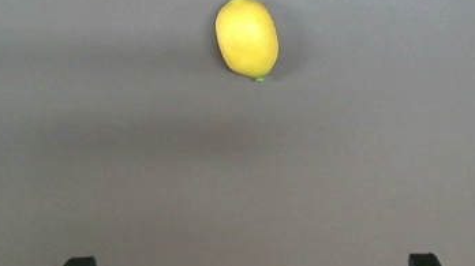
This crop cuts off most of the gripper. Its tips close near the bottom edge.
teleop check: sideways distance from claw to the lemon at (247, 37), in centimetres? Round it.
3 cm to the left
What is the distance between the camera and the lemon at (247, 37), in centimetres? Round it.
53 cm
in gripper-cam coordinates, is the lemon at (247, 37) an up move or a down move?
Up
